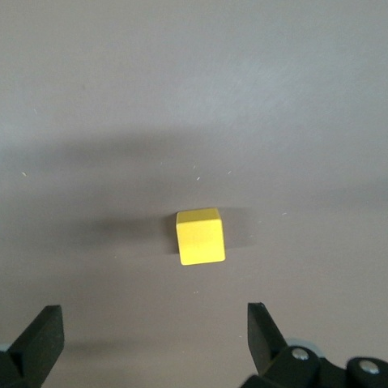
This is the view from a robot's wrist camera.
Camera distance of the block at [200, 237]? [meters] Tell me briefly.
The block at [200, 237] lies at roughly 0.357 m from the camera.

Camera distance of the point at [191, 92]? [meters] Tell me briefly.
The point at [191, 92] lies at roughly 0.364 m from the camera.

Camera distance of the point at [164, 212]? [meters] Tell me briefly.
The point at [164, 212] lies at roughly 0.396 m from the camera.

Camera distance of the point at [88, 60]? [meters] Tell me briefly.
The point at [88, 60] lies at roughly 0.352 m from the camera.

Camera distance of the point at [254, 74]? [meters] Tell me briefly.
The point at [254, 74] lies at roughly 0.362 m from the camera.

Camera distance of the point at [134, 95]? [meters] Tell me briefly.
The point at [134, 95] lies at roughly 0.363 m from the camera.

